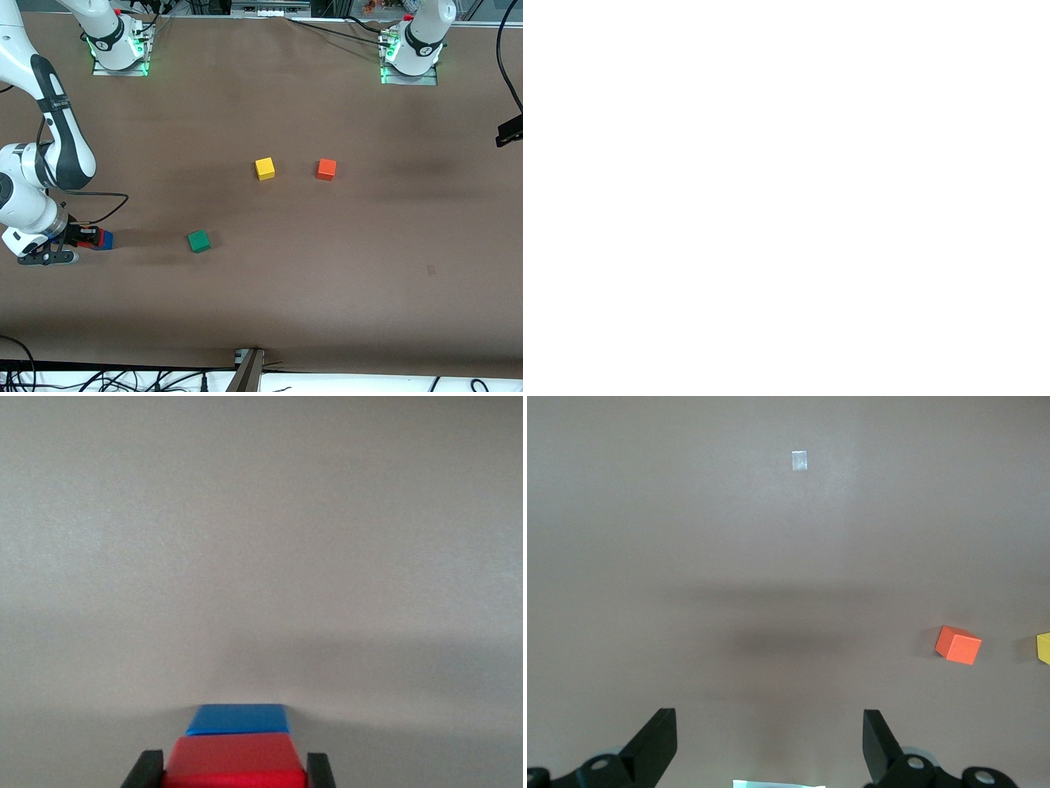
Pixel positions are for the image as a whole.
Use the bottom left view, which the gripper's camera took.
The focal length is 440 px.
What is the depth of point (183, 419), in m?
0.237
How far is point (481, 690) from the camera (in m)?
0.247
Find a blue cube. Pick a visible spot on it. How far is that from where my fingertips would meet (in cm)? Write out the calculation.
Where the fingertips would meet: at (237, 777), depth ~ 16.4 cm
Blue cube: at (238, 719), depth ~ 22.2 cm
Forward = object depth - fingertip depth = 22.2 - 16.4 = 5.8 cm
Right of the fingertips ~ -0.4 cm
Down from the fingertips ~ -0.8 cm
Distance = sqrt(forward**2 + right**2 + down**2) = sqrt(5.8**2 + (-0.4)**2 + (-0.8)**2) = 5.9 cm
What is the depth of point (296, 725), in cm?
24.6
